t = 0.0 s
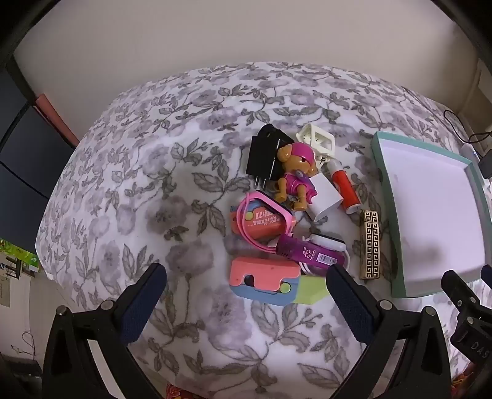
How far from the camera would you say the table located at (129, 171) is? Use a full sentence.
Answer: The image puts the table located at (129, 171) at a depth of 12.0 in.
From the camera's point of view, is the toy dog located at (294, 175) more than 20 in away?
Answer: no
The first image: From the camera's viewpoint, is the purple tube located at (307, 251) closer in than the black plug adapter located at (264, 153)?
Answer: yes
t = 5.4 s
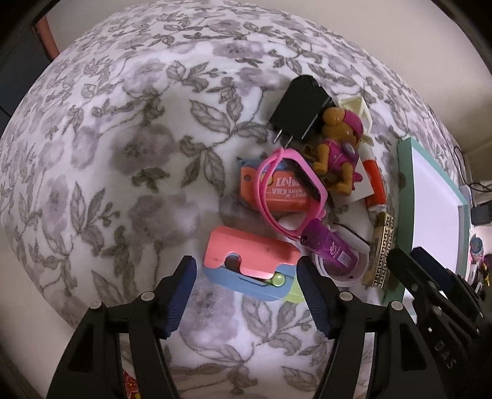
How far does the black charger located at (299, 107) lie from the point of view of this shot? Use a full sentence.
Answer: From the lens, the black charger located at (299, 107) is about 5.6 in away.
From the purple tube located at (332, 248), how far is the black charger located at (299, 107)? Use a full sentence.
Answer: The purple tube located at (332, 248) and the black charger located at (299, 107) sit about 4.8 in from each other.
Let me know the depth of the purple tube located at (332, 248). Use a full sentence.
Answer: The camera is separated from the purple tube located at (332, 248) by 5.0 in.
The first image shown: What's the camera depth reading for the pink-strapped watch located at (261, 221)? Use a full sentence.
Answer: The depth of the pink-strapped watch located at (261, 221) is 7.8 in.
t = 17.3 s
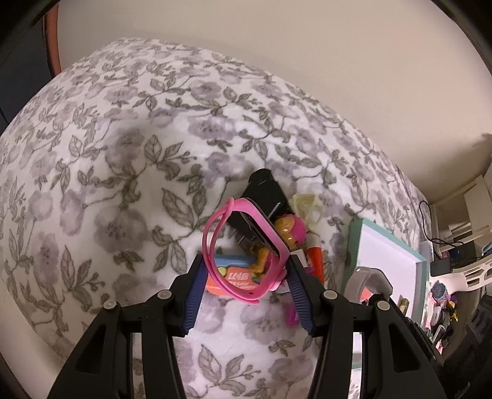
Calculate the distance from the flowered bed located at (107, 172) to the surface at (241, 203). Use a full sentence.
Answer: The 3D distance between the flowered bed located at (107, 172) and the surface at (241, 203) comes to 8.0 in.
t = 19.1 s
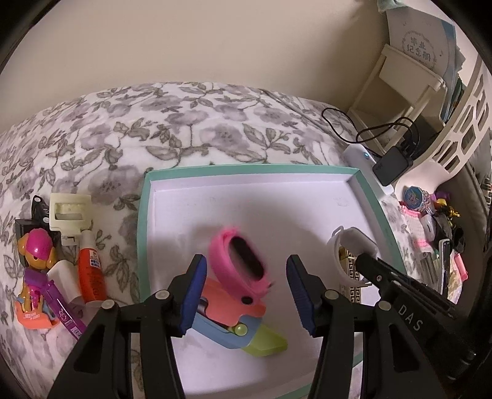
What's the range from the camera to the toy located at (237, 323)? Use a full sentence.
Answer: The toy located at (237, 323) lies at roughly 4.9 in from the camera.
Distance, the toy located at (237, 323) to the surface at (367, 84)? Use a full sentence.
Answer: The surface at (367, 84) lies at a distance from the toy located at (237, 323) of about 25.6 in.
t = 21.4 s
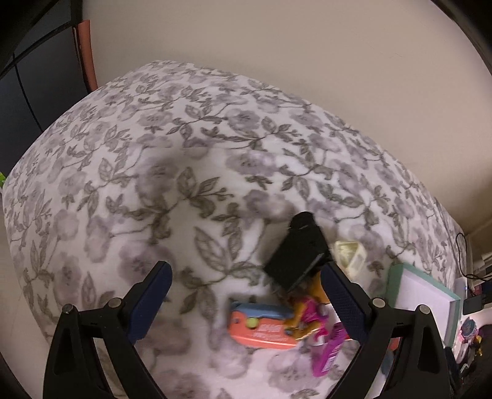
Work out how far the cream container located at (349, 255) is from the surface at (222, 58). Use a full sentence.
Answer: The straight-line distance between the cream container located at (349, 255) and the surface at (222, 58) is 22.6 in.
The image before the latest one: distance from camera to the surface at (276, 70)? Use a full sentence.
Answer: The depth at the surface at (276, 70) is 14.3 in.
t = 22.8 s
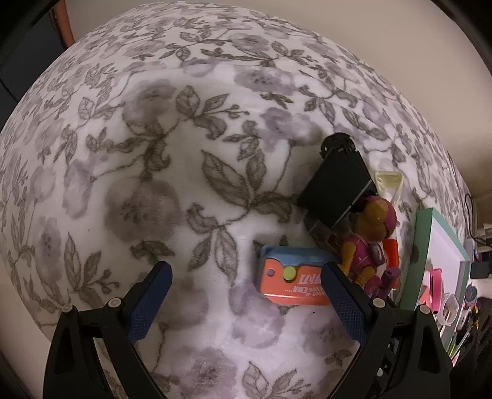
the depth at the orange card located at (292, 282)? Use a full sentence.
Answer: Seen from the camera, the orange card located at (292, 282) lies at a depth of 4.8 in.
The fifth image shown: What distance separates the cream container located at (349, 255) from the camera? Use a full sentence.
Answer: Seen from the camera, the cream container located at (349, 255) lies at a depth of 6.8 in.
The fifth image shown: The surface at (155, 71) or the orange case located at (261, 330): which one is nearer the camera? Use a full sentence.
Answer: Comparing the surface at (155, 71) with the orange case located at (261, 330), the nearer to the camera is the orange case located at (261, 330).
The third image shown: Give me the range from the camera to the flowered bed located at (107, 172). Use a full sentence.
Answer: The camera sees the flowered bed located at (107, 172) at a depth of 7.7 in.
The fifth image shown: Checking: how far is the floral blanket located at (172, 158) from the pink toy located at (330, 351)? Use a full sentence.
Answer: The floral blanket located at (172, 158) and the pink toy located at (330, 351) are 12.1 in apart.
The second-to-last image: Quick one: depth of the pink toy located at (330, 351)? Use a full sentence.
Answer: The pink toy located at (330, 351) sits 5.3 in from the camera.
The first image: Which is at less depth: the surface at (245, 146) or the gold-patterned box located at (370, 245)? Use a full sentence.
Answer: Between the gold-patterned box located at (370, 245) and the surface at (245, 146), the nearer to the camera turns out to be the gold-patterned box located at (370, 245).
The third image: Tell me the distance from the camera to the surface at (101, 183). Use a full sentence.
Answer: Measured from the camera, the surface at (101, 183) is 7.4 in away.
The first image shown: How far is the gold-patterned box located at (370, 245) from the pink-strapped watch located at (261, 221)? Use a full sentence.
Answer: The distance from the gold-patterned box located at (370, 245) to the pink-strapped watch located at (261, 221) is 5.0 in.
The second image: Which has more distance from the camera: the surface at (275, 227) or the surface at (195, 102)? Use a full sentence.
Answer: For the surface at (195, 102) versus the surface at (275, 227), the deeper object is the surface at (195, 102).
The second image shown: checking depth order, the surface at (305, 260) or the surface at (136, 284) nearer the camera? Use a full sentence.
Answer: Measured from the camera, the closer of the surface at (305, 260) and the surface at (136, 284) is the surface at (305, 260).
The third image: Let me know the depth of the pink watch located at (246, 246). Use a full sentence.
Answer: As far as I can tell, the pink watch located at (246, 246) is 8.5 in from the camera.
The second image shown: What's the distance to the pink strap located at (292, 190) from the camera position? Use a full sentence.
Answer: The pink strap located at (292, 190) appears at a camera distance of 5.6 in.
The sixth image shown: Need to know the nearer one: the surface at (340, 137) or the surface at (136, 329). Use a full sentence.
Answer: Of the surface at (136, 329) and the surface at (340, 137), the one nearer the lens is the surface at (136, 329).
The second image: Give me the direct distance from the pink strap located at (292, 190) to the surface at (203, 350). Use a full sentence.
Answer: The segment joining the pink strap located at (292, 190) and the surface at (203, 350) has a length of 6.1 in.
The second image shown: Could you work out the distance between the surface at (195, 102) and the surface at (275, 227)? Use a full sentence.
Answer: As the crow flies, the surface at (195, 102) to the surface at (275, 227) is 5.9 in.
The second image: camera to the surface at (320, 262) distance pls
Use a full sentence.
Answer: The distance between the lens and the surface at (320, 262) is 5.6 in.
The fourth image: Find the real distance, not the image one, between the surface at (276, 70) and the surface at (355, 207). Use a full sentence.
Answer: The Euclidean distance from the surface at (276, 70) to the surface at (355, 207) measures 14.5 in.
